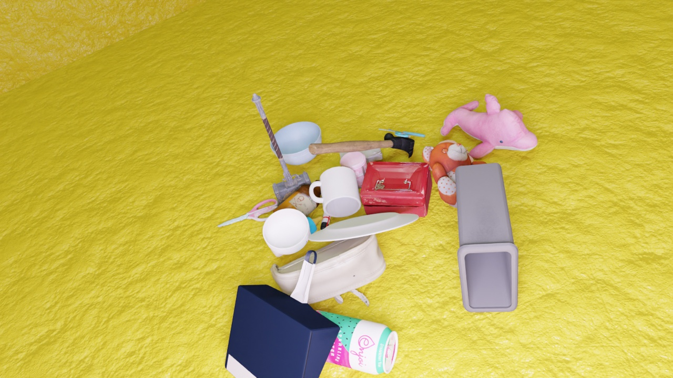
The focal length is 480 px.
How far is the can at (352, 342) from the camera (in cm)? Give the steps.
Opposite edges: (322, 315), (395, 331)
Actual size parallel to the image plane ~ 13.7 cm
Size in pixels = sqrt((395 - 322)**2 + (331 - 315)**2) = 75 px
Distance = focal length * actual size / size in pixels = 480 * 13.7 / 75 = 87.7 cm
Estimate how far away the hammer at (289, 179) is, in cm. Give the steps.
Opposite edges: (254, 94), (281, 203)
Actual size parallel to the image plane ~ 27.7 cm
Size in pixels = sqrt((281 - 254)**2 + (203 - 94)**2) = 112 px
Distance = focal length * actual size / size in pixels = 480 * 27.7 / 112 = 118.7 cm
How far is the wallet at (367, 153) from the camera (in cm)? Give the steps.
Opposite edges: (340, 158), (382, 153)
Actual size parallel to the image plane ~ 11.5 cm
Size in pixels = sqrt((382 - 340)**2 + (158 - 153)**2) = 42 px
Distance = focal length * actual size / size in pixels = 480 * 11.5 / 42 = 131.4 cm
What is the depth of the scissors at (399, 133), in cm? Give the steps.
Opposite edges: (379, 130), (425, 136)
Actual size parallel to the image plane ~ 12.7 cm
Size in pixels = sqrt((425 - 379)**2 + (136 - 130)**2) = 46 px
Distance = focal length * actual size / size in pixels = 480 * 12.7 / 46 = 132.5 cm
